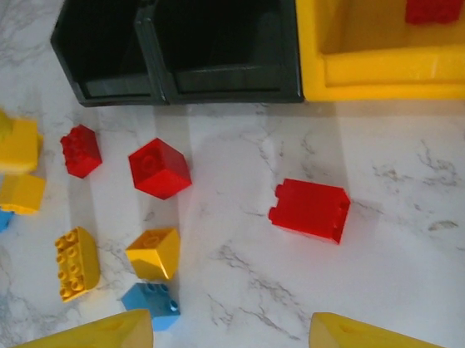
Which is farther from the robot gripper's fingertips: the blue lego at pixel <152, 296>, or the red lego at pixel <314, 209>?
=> The blue lego
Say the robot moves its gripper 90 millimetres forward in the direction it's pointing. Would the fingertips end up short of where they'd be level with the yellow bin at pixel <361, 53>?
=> Yes
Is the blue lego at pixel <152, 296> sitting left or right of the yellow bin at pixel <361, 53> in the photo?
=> Left
